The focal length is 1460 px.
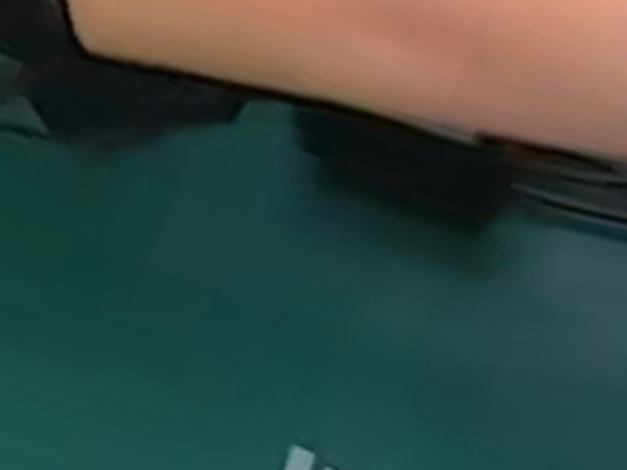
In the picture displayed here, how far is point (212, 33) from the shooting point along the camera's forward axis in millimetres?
408

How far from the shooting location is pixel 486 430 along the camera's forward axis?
49.8cm

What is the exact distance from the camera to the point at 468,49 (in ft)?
1.156

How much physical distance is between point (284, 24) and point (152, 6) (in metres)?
0.041

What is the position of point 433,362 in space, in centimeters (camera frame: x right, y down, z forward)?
(4.1, 4.4, 50.1)

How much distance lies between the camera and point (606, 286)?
504 mm

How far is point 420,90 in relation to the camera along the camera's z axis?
1.234 feet

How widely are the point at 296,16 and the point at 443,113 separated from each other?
1.83 inches

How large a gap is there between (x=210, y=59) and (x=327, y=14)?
1.99 inches

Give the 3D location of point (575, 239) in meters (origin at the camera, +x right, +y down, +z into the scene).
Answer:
(0.094, 0.002, 0.520)

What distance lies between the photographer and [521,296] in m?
0.514

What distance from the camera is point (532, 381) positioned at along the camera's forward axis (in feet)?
1.628

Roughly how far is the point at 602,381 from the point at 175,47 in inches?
7.41

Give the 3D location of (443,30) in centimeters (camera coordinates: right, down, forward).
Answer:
(3.2, -5.0, 35.5)

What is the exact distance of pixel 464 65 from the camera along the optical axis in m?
0.357

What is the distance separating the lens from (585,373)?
49.5 cm

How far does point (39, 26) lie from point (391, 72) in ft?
0.360
